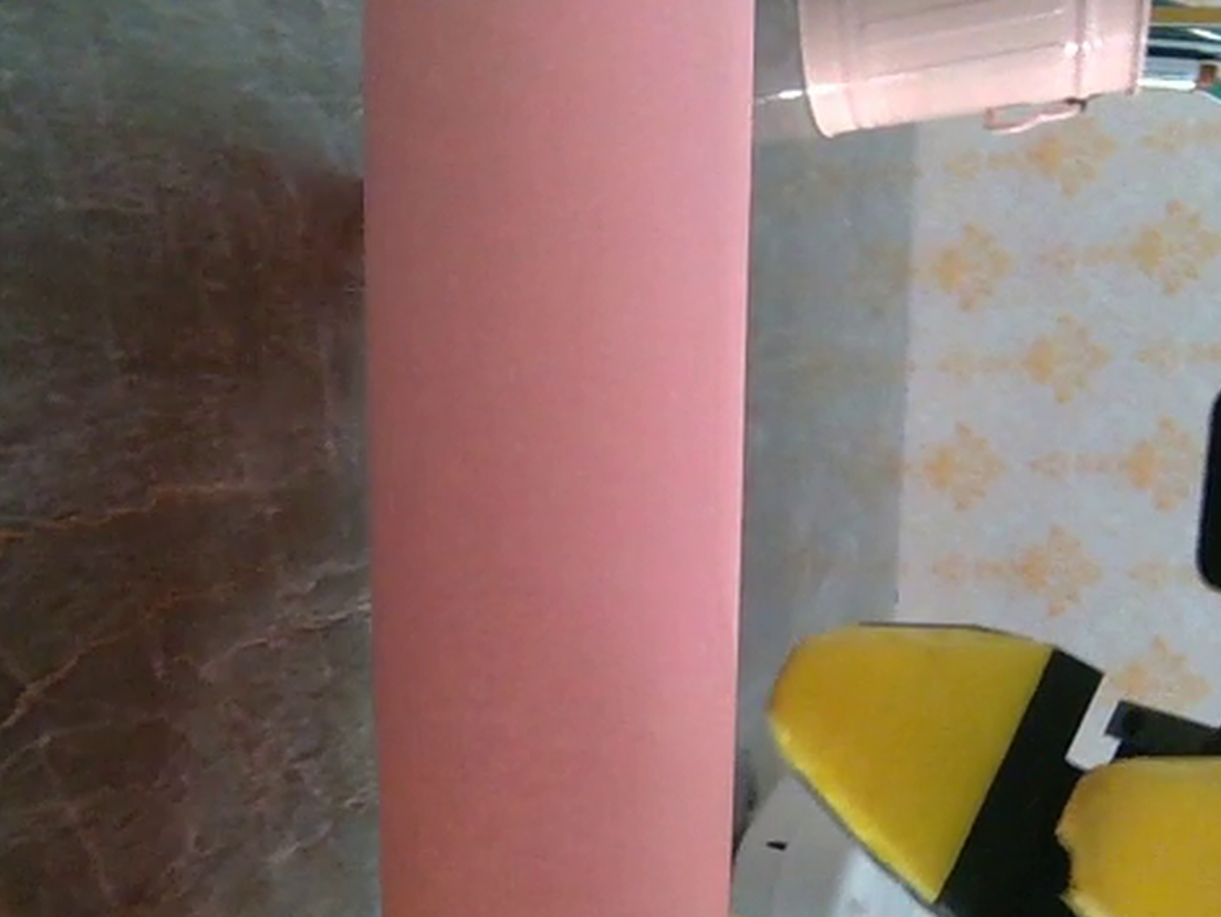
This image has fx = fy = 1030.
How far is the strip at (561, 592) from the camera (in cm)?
6.6
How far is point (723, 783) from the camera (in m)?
0.067
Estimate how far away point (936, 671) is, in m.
0.202
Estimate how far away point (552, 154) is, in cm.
6.0
